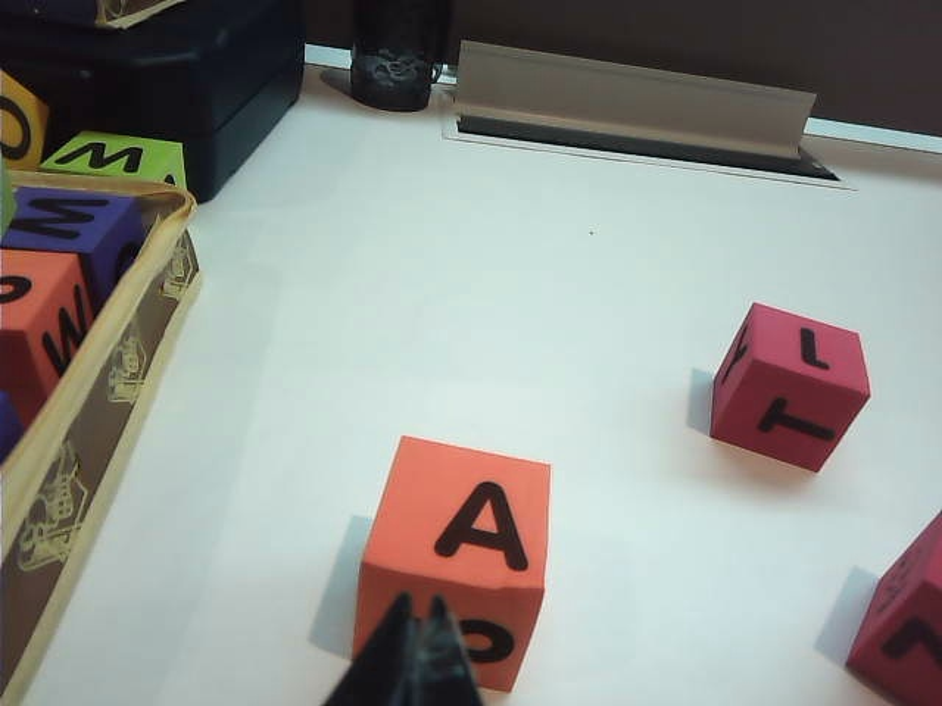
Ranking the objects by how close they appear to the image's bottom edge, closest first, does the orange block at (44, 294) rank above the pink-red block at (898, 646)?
No
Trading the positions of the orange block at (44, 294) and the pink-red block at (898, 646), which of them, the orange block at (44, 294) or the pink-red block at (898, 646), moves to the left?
The pink-red block
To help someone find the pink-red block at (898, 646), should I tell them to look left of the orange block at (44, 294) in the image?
No
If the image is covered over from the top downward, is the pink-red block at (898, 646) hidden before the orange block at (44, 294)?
No
